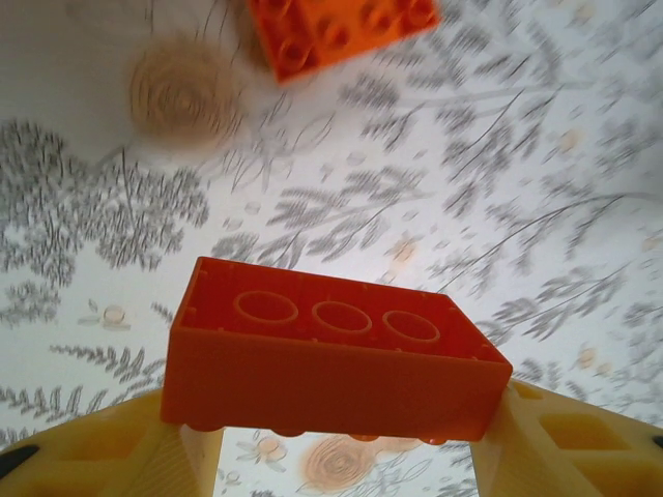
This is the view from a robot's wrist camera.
Prompt: Would a 5 cm slot accommodate the orange lego at (284,351) widthwise?
A. Yes B. No
Response: A

Prompt: longest dimension the orange lego at (284,351)
A. 4 cm B. 6 cm
Response: B

